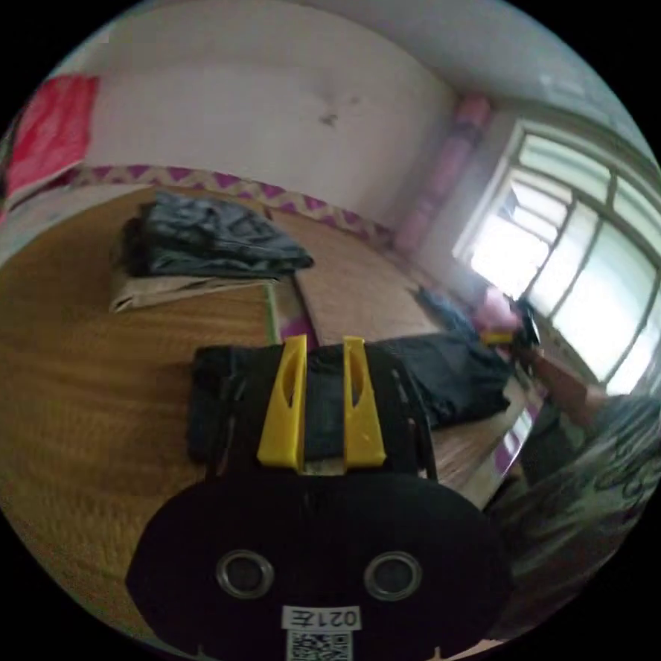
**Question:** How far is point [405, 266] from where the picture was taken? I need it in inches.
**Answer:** 84.5 in

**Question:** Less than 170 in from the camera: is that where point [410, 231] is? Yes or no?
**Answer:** Yes

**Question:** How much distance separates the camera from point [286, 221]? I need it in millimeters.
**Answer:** 1569 mm

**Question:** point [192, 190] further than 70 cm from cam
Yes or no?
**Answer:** Yes

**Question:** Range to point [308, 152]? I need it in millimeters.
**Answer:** 1765 mm

